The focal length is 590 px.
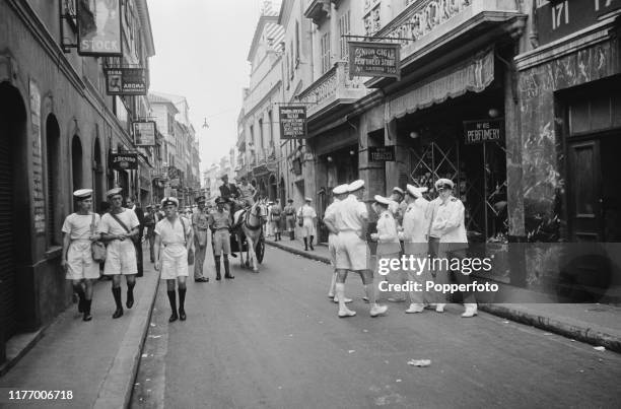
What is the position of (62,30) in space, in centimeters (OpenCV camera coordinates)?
(-423, -296, 1014)

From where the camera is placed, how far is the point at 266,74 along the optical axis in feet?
126

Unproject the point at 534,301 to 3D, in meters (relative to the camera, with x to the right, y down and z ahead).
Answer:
(3.35, 1.46, 8.89)

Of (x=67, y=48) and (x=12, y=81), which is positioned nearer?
(x=12, y=81)

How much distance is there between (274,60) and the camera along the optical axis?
37000 millimetres

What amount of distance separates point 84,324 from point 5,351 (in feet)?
7.85

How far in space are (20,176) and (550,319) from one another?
685 cm

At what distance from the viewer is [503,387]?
5.20 metres

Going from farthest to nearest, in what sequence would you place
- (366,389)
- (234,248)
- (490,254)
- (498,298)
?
(234,248) → (490,254) → (498,298) → (366,389)

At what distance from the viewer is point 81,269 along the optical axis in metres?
8.53

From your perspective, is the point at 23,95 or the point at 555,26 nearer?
the point at 23,95

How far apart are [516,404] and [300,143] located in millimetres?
21507

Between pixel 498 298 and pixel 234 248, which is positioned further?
pixel 234 248

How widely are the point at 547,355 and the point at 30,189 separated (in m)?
6.42

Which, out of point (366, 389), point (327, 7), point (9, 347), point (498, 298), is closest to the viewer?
point (366, 389)

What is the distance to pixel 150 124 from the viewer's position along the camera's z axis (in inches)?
1001

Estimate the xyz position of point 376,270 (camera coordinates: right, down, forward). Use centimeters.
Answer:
(125, 124, 1122)

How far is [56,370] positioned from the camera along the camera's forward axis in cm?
583

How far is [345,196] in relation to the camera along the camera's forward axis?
895 cm

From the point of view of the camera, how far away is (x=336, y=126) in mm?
20719

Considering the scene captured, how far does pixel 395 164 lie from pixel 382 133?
1.72 metres

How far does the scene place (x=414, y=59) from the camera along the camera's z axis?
42.8ft

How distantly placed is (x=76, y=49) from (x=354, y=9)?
1016 cm
